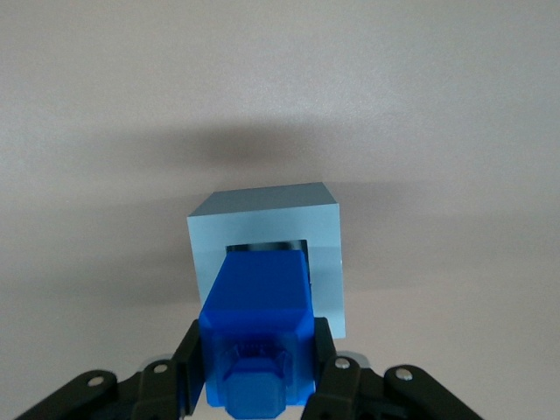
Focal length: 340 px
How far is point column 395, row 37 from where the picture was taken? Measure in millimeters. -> Approximately 248 mm.
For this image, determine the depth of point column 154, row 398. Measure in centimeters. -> Approximately 9.0 cm.
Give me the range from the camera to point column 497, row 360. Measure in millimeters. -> Approximately 312 mm.
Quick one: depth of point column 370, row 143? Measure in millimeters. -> Approximately 266 mm.
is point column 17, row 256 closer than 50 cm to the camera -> Yes.
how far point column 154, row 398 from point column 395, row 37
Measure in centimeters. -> Approximately 26.6 cm.
